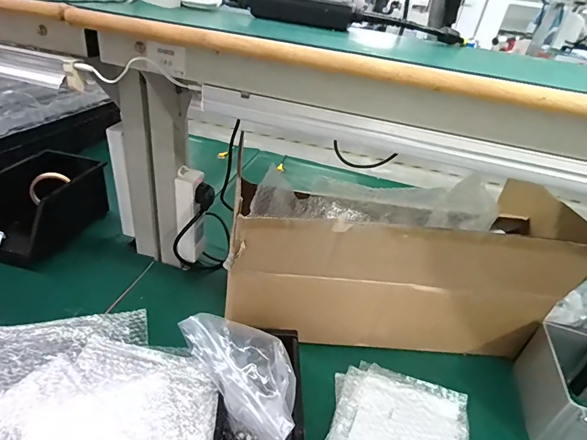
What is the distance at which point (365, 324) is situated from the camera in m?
0.59

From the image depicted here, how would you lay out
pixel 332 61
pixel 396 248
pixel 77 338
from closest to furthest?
pixel 332 61, pixel 396 248, pixel 77 338

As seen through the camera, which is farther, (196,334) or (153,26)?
(196,334)

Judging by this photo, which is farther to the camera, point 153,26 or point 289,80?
point 289,80

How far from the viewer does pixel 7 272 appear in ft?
2.23

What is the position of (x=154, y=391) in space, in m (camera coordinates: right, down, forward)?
(-0.185, 0.227, 0.487)

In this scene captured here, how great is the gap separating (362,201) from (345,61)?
0.29m

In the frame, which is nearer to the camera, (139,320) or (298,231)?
(298,231)

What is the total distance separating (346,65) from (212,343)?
0.33 metres

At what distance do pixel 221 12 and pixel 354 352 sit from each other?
557mm

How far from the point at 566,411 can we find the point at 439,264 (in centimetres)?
23.1

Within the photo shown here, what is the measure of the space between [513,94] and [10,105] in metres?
1.21

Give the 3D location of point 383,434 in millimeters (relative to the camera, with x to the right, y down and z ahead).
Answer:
(116, 279, 497)

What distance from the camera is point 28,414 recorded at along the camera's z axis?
16.96 inches

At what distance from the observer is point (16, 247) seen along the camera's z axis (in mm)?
633

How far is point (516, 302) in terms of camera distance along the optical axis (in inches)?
22.69

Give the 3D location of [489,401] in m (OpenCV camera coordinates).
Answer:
(0.295, 0.274, 0.589)

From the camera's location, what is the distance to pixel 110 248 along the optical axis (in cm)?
73.7

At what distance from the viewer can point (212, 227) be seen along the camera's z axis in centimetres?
73.3

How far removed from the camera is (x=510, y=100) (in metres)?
0.33

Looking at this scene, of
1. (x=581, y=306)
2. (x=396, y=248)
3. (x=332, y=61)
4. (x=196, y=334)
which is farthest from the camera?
(x=581, y=306)

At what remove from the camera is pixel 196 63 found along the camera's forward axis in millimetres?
414

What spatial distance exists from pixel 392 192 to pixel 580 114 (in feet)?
0.96
